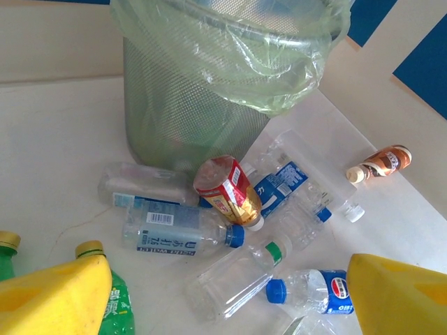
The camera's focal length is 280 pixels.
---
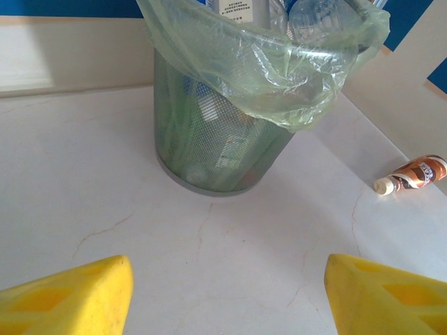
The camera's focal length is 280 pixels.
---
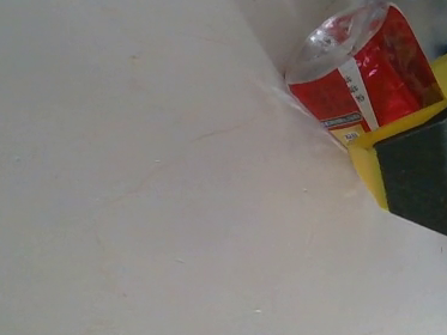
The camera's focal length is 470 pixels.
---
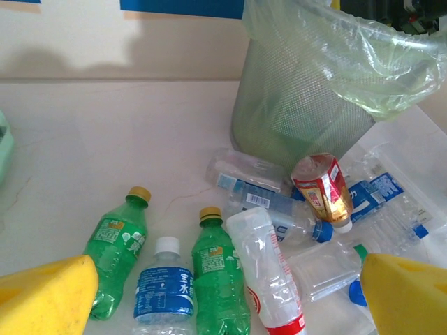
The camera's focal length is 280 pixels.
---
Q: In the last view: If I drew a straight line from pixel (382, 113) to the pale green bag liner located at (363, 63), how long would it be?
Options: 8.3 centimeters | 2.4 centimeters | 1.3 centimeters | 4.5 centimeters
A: 8.3 centimeters
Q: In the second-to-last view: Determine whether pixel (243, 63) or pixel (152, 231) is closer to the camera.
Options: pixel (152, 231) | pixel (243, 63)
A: pixel (152, 231)
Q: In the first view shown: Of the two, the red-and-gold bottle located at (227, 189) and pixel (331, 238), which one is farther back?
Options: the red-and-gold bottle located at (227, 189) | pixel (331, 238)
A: pixel (331, 238)
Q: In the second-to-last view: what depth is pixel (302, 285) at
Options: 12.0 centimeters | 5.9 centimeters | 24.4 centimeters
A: 24.4 centimeters
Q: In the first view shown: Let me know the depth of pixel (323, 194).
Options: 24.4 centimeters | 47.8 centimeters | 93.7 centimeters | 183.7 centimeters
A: 47.8 centimeters
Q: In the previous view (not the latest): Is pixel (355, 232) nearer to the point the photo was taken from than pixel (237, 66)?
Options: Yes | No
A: No
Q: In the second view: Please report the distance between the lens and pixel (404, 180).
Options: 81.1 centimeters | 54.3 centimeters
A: 54.3 centimeters
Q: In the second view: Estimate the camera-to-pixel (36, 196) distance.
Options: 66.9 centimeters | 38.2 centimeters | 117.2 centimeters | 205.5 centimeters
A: 38.2 centimeters
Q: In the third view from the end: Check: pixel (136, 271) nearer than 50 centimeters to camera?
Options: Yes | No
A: Yes
